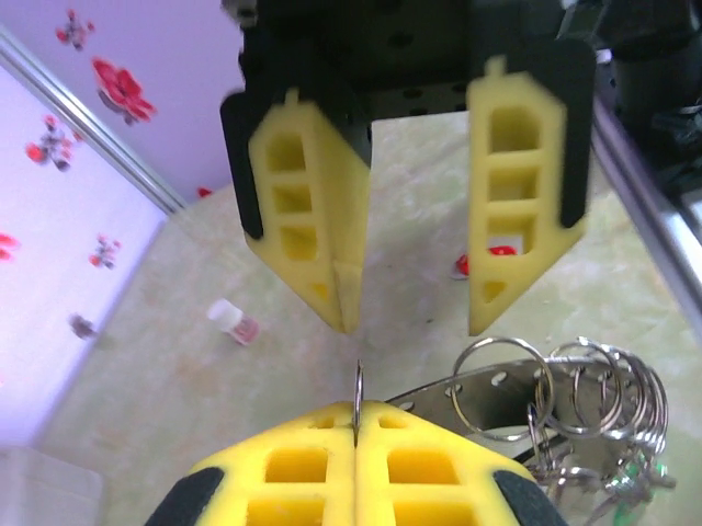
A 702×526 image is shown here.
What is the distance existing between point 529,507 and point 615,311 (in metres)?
0.264

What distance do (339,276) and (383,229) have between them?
0.348 metres

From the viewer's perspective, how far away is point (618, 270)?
0.960 feet

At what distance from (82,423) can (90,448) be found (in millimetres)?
57

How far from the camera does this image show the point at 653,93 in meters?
0.325

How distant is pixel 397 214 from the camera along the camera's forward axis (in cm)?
46.7

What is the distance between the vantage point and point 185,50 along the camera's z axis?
2.236 feet

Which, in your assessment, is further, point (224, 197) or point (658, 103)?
point (224, 197)

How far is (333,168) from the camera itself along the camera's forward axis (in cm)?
11.9

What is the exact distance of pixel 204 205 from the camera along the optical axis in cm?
79.6

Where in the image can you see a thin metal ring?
(359, 386)

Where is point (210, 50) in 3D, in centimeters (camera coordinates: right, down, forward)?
(-22.4, -33.6, 67.8)

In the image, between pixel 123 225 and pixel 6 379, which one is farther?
pixel 123 225

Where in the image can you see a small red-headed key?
[463,265]

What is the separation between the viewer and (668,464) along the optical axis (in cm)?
21.3

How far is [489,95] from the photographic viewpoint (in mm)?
92

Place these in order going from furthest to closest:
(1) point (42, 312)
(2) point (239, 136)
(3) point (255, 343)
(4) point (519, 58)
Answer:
1. (1) point (42, 312)
2. (3) point (255, 343)
3. (2) point (239, 136)
4. (4) point (519, 58)

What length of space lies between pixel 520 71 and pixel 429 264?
30.7 centimetres

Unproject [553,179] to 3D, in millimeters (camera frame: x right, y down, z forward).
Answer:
(44, -18, 94)
